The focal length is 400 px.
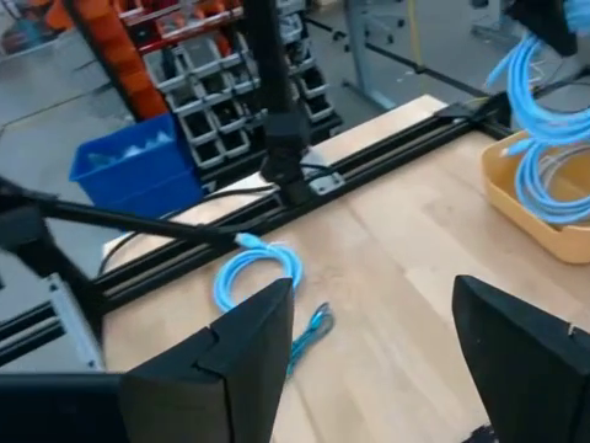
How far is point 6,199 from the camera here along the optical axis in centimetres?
50.9

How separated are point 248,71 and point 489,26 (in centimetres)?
210.1

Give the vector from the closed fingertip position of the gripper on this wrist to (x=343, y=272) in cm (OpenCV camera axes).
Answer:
(5.0, 5.4, 46.1)

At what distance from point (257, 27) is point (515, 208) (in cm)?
40.6

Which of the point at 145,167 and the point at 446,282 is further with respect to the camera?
the point at 145,167

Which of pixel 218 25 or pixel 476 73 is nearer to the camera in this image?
pixel 218 25

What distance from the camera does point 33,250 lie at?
55.7cm

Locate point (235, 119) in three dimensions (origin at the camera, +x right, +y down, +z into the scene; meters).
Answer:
(-0.325, -0.565, 2.268)

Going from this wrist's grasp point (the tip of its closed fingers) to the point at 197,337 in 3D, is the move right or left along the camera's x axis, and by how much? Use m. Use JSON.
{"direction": "left", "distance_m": 0.038}

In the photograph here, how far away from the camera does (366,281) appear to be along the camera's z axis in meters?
0.54

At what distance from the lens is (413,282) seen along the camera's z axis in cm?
51.8

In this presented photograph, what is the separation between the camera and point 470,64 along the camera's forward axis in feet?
8.83

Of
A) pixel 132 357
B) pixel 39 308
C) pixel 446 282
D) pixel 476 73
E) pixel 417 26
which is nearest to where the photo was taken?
pixel 446 282

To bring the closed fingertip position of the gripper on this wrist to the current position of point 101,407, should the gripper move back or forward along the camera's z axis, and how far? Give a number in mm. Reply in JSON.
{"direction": "back", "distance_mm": 70}

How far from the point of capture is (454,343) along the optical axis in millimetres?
439

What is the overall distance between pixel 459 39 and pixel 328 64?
3.455ft

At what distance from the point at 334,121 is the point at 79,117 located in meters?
2.81

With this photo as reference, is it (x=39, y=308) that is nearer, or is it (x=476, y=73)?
(x=39, y=308)

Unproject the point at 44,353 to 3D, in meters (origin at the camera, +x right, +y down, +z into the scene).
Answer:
(-0.388, 0.207, 0.657)

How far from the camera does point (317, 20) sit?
3947 millimetres

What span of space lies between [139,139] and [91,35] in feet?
1.93

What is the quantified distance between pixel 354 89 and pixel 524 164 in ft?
8.24

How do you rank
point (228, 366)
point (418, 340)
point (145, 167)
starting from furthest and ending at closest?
point (145, 167) > point (418, 340) > point (228, 366)

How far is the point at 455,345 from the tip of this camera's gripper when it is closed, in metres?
0.39

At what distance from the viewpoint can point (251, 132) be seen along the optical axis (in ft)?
7.58

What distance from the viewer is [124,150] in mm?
2469

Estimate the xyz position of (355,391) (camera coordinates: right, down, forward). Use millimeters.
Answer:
(68, 189, 435)
